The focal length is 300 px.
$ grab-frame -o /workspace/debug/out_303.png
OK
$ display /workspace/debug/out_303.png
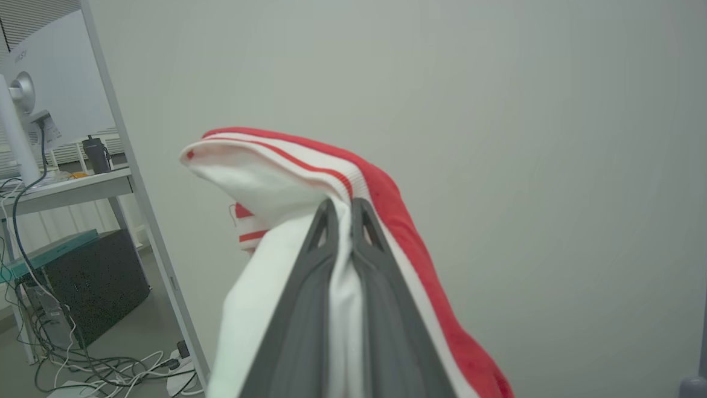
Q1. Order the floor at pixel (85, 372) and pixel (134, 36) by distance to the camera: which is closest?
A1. pixel (134, 36)

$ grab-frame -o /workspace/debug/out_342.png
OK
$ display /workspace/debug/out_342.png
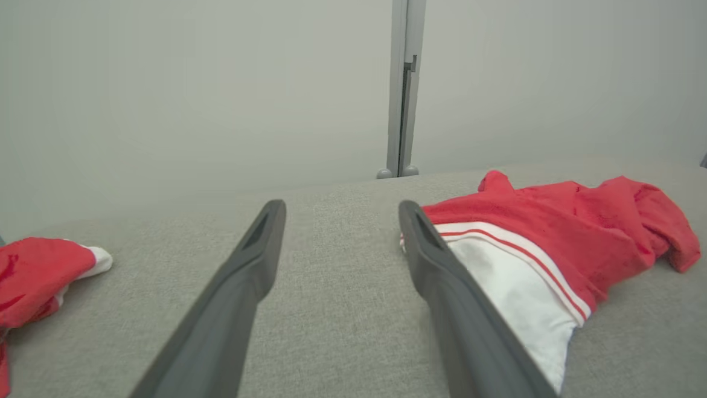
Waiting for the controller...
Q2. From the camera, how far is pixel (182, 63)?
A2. 55.4 cm

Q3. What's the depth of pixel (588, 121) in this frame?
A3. 76.1 cm

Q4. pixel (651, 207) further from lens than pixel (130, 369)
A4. yep

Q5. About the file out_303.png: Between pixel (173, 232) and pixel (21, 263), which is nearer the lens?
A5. pixel (173, 232)

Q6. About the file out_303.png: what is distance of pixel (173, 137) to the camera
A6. 58.1 cm

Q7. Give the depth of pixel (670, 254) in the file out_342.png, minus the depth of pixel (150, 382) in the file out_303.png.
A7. -84.5 cm

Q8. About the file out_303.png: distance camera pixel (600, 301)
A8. 46.5 cm

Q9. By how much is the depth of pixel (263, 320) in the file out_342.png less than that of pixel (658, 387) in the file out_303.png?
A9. 25.3 cm

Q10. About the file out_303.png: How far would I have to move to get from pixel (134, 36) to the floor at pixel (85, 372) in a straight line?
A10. 144.5 cm

